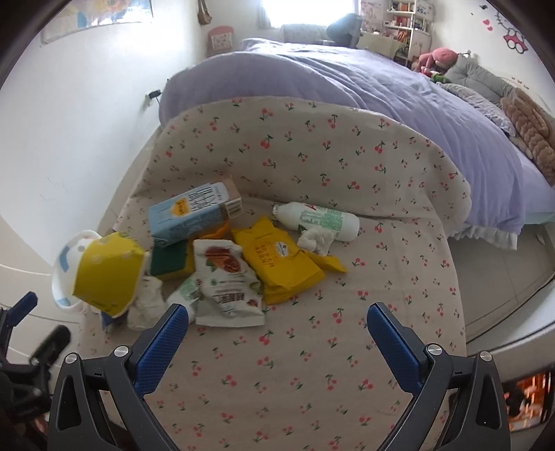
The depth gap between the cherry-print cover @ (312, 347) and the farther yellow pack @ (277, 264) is 38 mm.
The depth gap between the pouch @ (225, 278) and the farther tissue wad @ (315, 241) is 35 mm.
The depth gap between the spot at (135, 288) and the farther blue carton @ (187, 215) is 56 mm.
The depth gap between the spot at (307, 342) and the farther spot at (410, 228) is 72 mm.
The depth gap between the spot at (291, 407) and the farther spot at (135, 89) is 571 mm.
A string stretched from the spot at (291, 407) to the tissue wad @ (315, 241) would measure 199 mm.
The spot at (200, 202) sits 241 mm from the camera.
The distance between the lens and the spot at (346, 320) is 229 mm.
